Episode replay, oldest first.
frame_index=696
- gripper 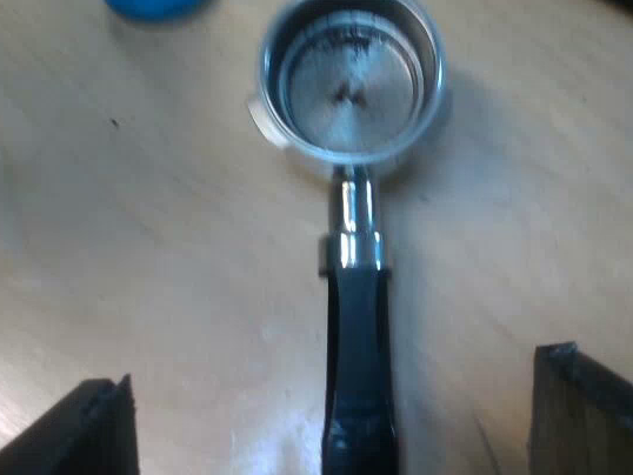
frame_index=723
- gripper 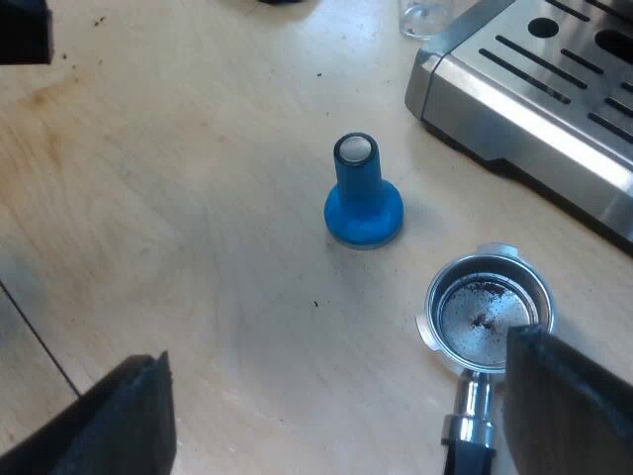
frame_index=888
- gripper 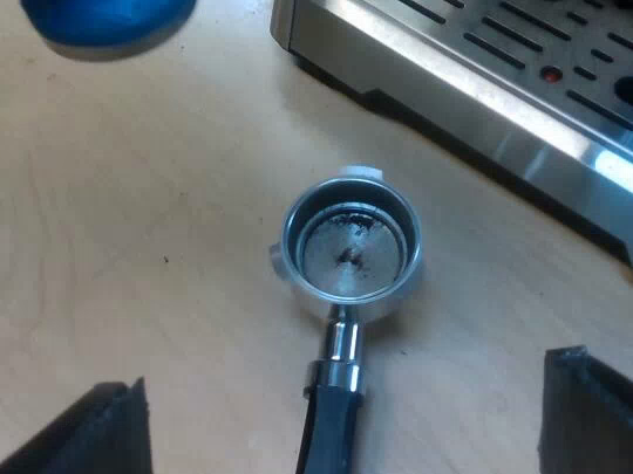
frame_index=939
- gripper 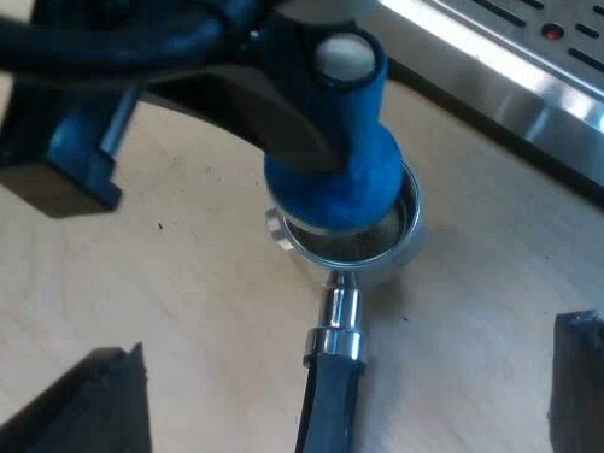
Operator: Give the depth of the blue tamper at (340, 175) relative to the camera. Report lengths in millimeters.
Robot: 247
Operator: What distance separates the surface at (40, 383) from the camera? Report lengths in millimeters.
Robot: 334
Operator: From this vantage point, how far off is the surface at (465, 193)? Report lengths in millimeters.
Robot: 370
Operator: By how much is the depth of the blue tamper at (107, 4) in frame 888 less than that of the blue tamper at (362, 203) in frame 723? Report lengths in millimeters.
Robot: 162
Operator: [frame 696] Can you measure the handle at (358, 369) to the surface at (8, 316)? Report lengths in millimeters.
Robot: 140
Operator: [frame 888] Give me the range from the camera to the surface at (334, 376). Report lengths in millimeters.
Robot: 293
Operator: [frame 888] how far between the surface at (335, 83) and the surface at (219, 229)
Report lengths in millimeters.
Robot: 121
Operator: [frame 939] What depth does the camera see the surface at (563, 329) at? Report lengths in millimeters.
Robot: 106
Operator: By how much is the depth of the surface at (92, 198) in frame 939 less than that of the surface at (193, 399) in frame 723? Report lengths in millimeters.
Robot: 200
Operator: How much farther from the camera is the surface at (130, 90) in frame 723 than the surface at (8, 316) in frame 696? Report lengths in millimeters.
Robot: 203
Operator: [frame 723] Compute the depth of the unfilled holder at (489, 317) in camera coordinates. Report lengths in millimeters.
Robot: 302
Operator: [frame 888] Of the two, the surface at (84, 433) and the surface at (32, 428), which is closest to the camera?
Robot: surface at (84, 433)
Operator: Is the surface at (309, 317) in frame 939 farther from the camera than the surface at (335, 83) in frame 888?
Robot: nope
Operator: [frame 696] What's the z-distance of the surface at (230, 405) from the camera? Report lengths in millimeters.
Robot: 266
